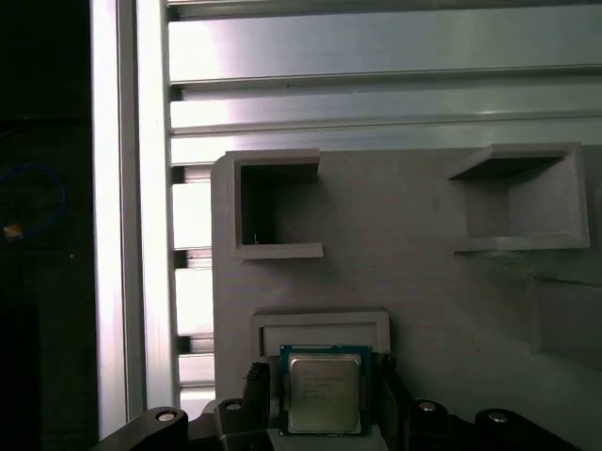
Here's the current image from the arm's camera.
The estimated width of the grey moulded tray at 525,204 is 1.8 inches.
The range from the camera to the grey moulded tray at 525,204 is 6.1 inches.
